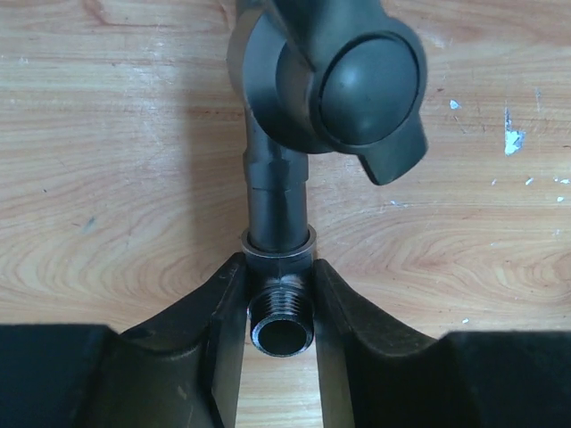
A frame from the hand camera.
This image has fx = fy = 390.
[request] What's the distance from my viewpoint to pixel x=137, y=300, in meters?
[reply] Maybe 0.153 m.
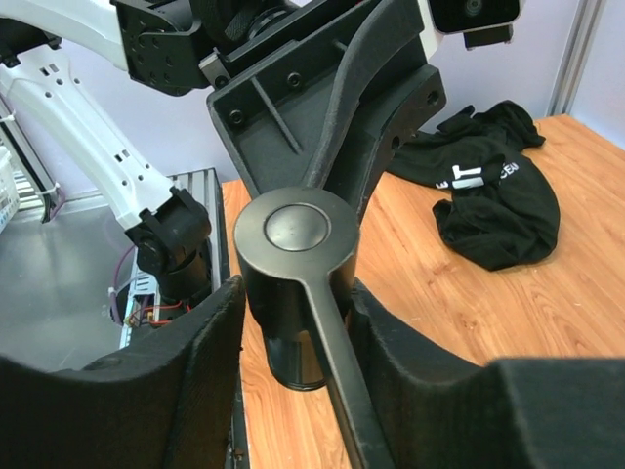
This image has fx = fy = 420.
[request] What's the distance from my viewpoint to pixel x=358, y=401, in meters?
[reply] Maybe 0.080 m.
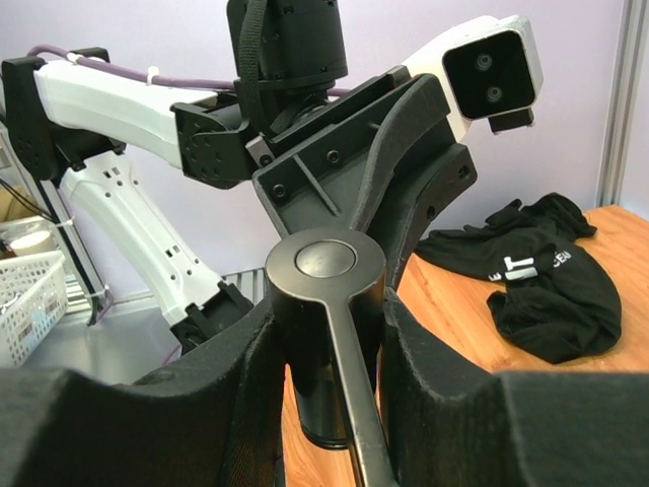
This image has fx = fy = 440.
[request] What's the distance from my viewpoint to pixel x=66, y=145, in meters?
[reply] Maybe 0.444 m.
